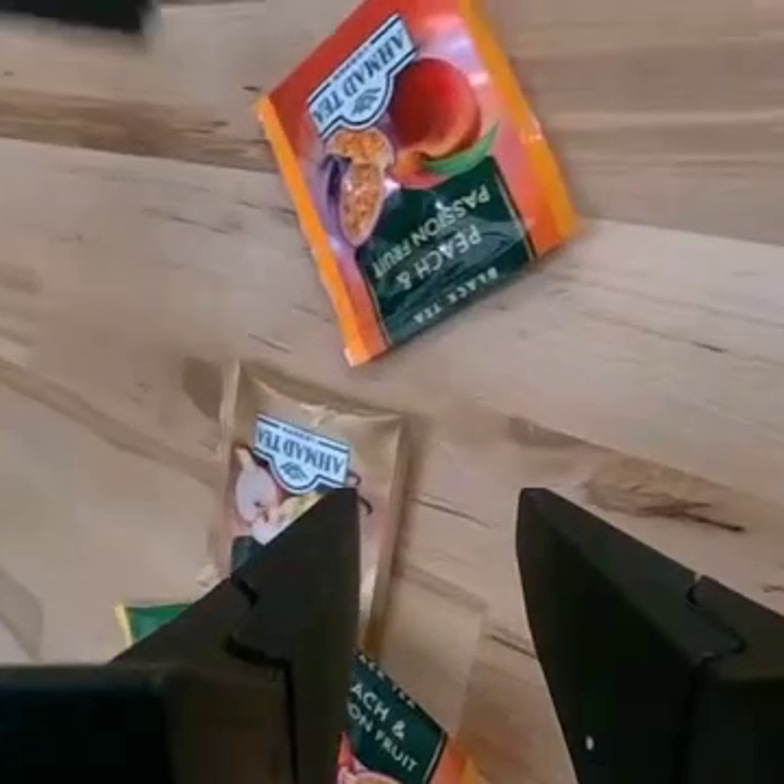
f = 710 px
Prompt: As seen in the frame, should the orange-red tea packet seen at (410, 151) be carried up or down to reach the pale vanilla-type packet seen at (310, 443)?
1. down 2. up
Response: 1

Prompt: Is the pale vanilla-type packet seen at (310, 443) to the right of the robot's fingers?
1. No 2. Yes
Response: 1

